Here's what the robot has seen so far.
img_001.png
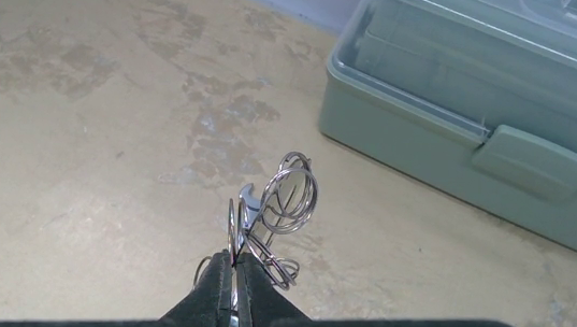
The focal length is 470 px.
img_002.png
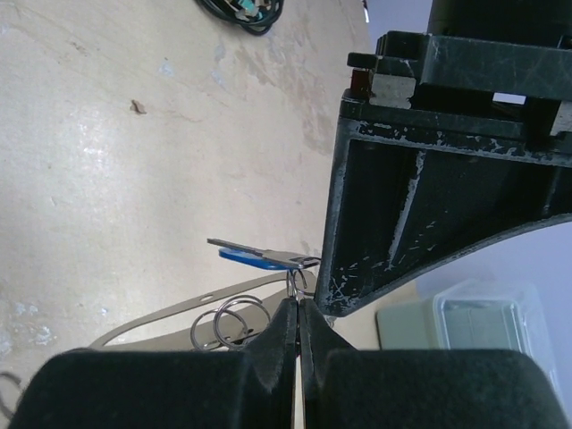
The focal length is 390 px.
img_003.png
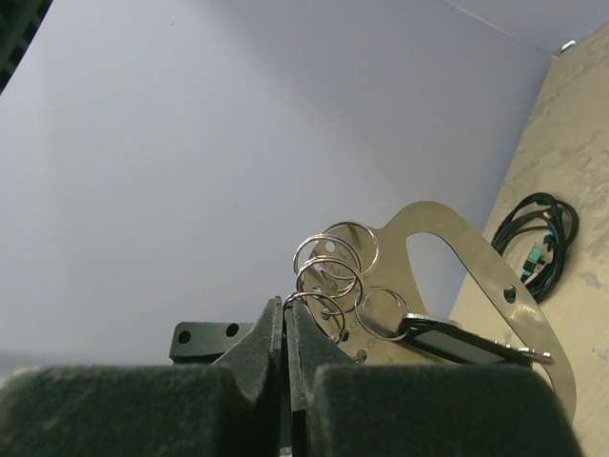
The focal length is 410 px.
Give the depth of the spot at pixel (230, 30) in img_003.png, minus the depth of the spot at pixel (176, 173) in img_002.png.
14.8 inches

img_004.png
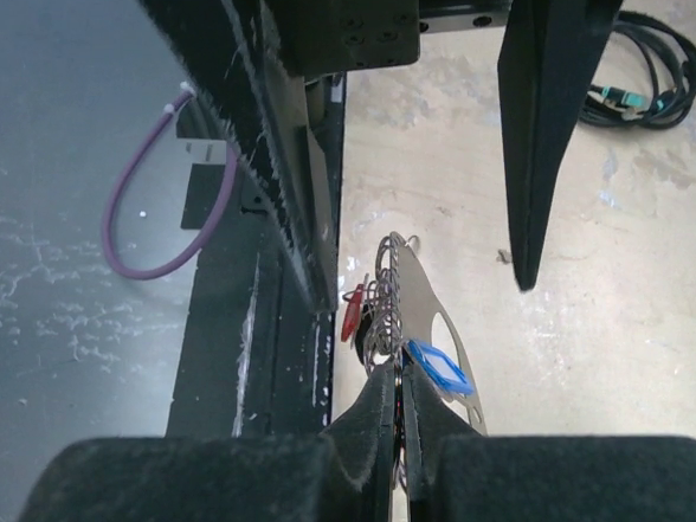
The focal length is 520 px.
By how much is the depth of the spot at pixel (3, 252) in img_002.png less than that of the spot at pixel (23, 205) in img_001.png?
6.3 inches

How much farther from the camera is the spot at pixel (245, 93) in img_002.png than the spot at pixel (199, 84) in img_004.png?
15.3 inches

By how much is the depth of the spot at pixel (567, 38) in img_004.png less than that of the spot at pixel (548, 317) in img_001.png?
15.1 inches

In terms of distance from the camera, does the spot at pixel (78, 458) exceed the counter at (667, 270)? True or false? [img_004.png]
False

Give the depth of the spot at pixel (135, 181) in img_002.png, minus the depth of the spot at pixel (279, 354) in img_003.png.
10.7 inches

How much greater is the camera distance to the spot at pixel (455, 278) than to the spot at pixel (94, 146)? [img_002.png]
~15.6 inches

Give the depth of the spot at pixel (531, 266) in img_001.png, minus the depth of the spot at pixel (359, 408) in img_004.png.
16.8 inches

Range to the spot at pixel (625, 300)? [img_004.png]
~16.3 inches

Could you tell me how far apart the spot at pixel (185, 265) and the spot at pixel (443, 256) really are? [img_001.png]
~10.6 inches

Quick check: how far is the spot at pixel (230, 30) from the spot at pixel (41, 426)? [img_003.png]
~33.5 inches

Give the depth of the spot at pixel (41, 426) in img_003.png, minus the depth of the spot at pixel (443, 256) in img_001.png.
-18.7 inches

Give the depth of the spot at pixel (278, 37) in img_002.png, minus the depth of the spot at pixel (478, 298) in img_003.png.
-4.1 inches

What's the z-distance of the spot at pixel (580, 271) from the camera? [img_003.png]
~19.7 inches

